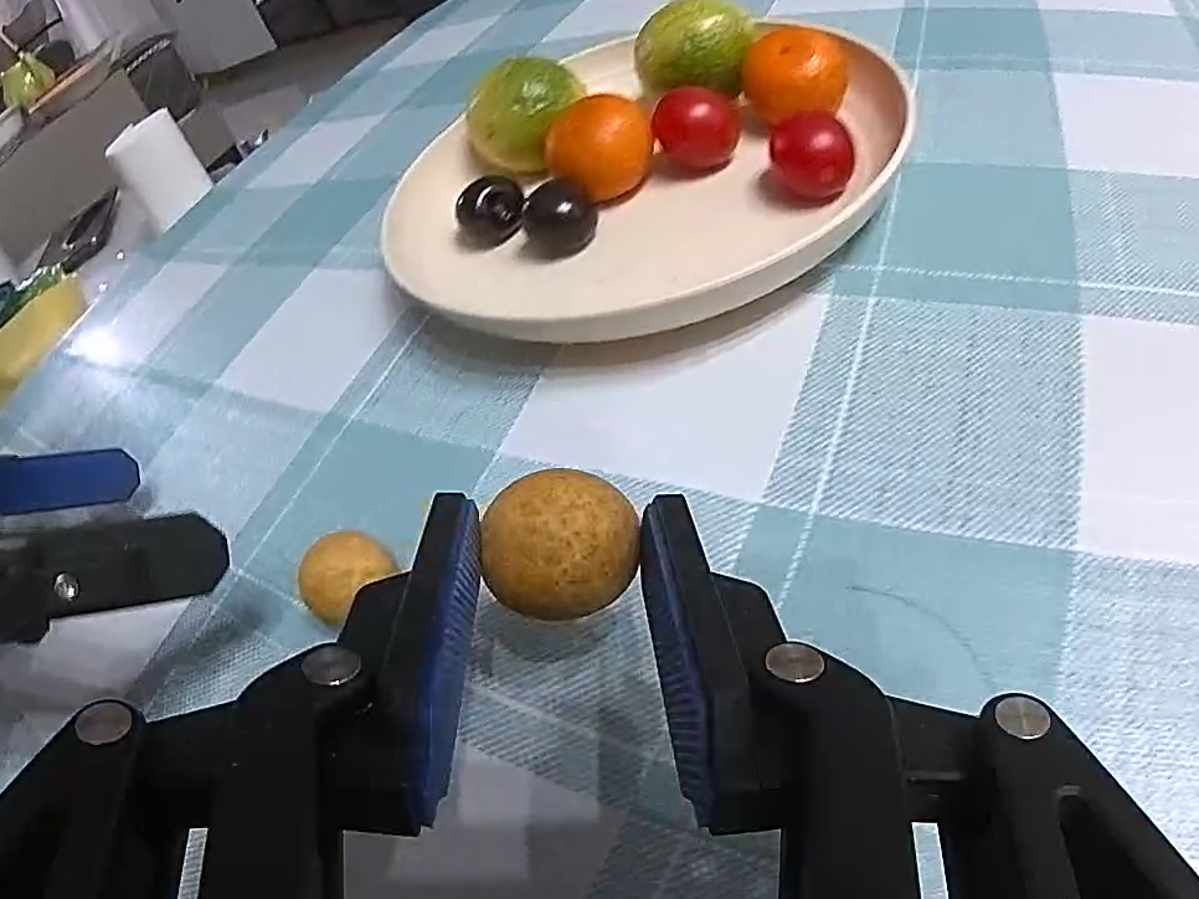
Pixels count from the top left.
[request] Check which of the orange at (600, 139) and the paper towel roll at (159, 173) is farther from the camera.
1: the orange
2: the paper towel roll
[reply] 2
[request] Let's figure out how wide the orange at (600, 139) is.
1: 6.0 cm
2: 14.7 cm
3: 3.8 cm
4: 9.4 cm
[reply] 3
